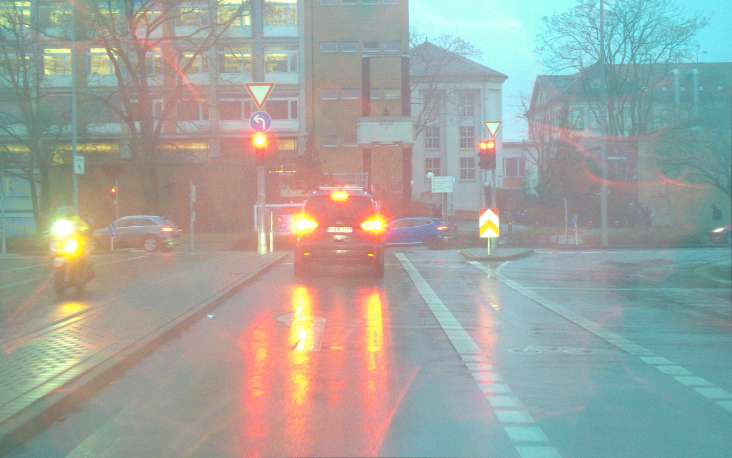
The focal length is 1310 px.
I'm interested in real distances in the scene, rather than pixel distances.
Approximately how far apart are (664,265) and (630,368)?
6.67 m

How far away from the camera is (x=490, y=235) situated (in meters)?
34.4

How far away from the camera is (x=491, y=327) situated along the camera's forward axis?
34641 millimetres

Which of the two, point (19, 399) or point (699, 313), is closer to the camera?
point (19, 399)

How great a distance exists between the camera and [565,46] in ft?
122

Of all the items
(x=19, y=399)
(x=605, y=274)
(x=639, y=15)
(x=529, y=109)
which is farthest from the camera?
(x=529, y=109)

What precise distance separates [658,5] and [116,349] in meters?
18.3

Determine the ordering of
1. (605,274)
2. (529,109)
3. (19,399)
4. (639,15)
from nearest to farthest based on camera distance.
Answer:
(19,399) < (639,15) < (605,274) < (529,109)

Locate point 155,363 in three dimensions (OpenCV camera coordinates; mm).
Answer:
(-1917, 1271, 12032)

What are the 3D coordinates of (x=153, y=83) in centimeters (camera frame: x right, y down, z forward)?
(-556, -370, 3448)

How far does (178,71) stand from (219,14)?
6.01 feet

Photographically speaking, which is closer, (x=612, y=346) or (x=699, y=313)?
(x=699, y=313)

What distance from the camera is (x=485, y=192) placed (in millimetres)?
34688

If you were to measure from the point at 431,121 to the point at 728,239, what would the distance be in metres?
9.76

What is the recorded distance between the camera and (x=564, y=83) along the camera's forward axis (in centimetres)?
3731

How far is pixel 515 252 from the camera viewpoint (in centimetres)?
3465

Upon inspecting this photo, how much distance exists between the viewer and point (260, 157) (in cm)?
3497

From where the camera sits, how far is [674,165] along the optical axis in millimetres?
27813

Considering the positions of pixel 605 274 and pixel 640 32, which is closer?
pixel 640 32

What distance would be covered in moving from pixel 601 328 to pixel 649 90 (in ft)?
20.6

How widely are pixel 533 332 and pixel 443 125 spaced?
19.5 feet

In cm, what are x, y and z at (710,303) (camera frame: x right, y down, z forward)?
(732, 166, 2758)

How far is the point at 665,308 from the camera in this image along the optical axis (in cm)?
2794
